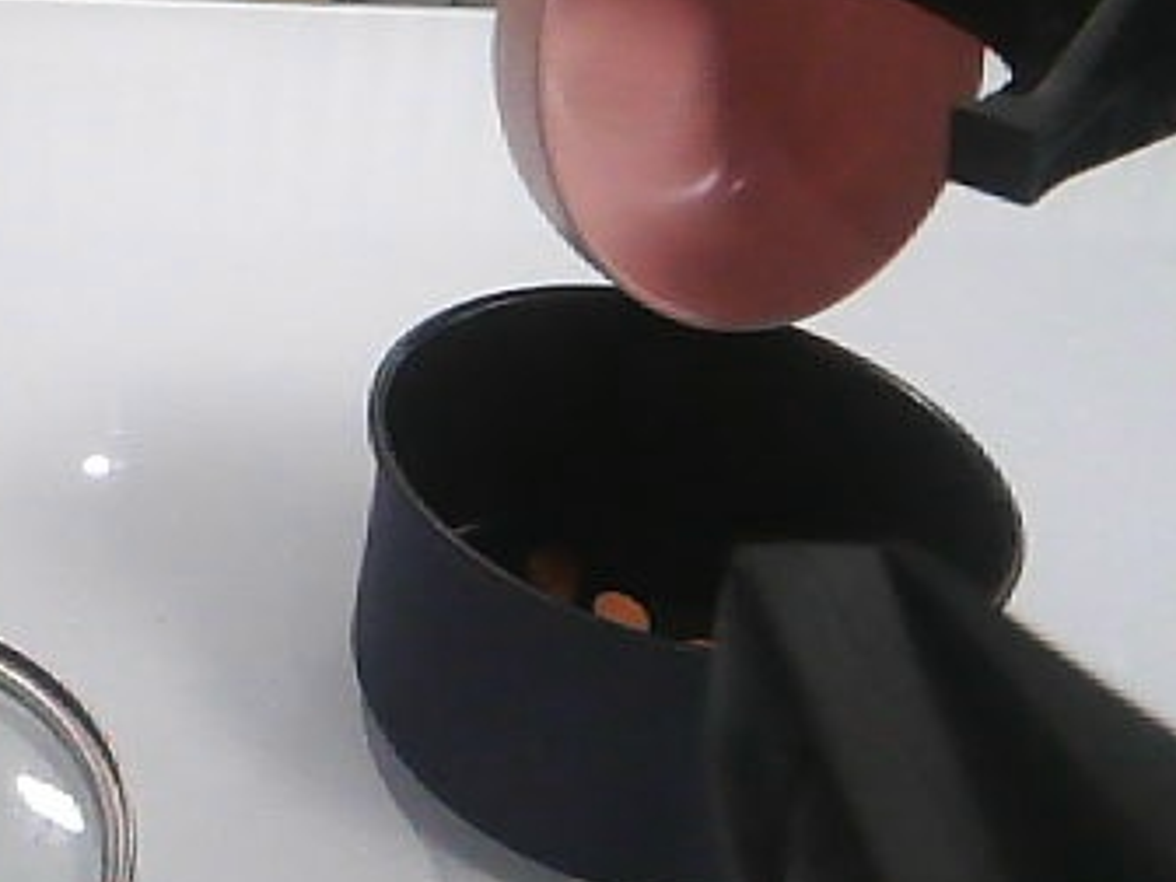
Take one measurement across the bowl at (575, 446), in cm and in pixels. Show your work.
True size: about 16.9 cm
Edge pixels: (418, 780), (819, 341)
Size in the image = sqrt((819 - 418)^2 + (780 - 341)^2) = 595 px
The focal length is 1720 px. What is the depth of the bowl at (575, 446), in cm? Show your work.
Distance from the camera = focal length * true size / size in the image = 1720 * 16.9 / 595 = 48.9 cm
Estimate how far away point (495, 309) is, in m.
0.506
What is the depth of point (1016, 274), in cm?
77.3
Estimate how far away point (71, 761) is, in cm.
45.2
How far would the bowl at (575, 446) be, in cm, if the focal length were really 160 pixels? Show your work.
Distance from the camera = focal length * true size / size in the image = 160 * 16.9 / 595 = 4.5 cm
